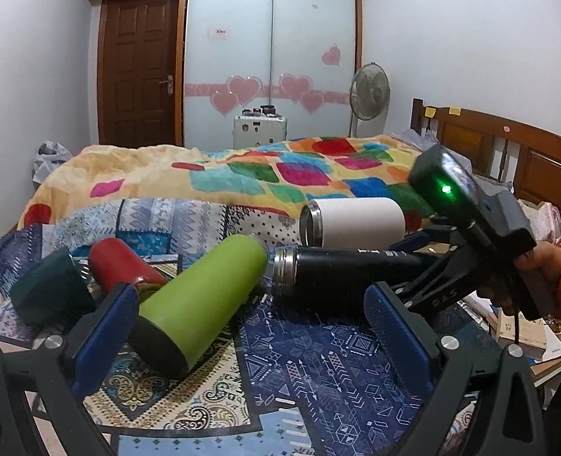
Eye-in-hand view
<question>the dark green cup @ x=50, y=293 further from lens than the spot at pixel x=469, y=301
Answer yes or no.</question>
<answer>no</answer>
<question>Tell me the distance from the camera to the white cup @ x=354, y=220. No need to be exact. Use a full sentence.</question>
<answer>The range from the camera to the white cup @ x=354, y=220 is 0.34 m.</answer>
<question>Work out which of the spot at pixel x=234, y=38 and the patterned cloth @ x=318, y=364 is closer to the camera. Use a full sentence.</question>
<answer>Weighing the spot at pixel x=234, y=38 against the patterned cloth @ x=318, y=364 for camera distance, the nearer is the patterned cloth @ x=318, y=364.</answer>
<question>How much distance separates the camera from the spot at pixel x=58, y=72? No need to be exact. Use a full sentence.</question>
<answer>As far as I can tell, the spot at pixel x=58, y=72 is 1.32 m from the camera.</answer>
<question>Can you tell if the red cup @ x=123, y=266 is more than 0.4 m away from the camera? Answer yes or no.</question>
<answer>no</answer>
